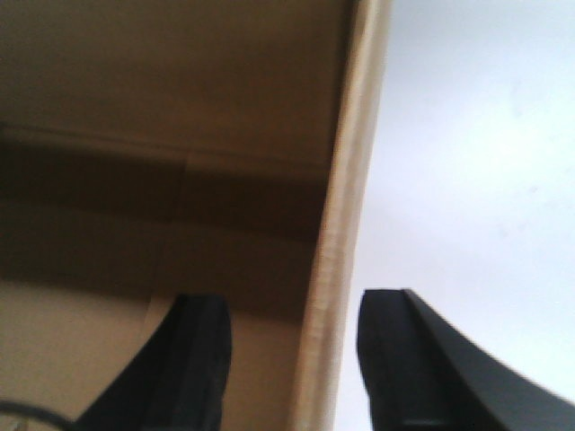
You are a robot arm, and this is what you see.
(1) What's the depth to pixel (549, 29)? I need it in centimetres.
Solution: 46 centimeters
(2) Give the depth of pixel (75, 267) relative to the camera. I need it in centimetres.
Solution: 37 centimeters
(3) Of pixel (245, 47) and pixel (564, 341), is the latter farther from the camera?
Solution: yes
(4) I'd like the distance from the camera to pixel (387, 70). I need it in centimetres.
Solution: 45 centimeters
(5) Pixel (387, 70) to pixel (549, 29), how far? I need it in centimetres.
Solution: 17 centimeters
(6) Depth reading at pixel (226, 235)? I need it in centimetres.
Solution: 38 centimeters
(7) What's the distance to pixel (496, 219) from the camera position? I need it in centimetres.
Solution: 40 centimeters
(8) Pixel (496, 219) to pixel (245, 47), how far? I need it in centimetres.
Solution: 28 centimeters
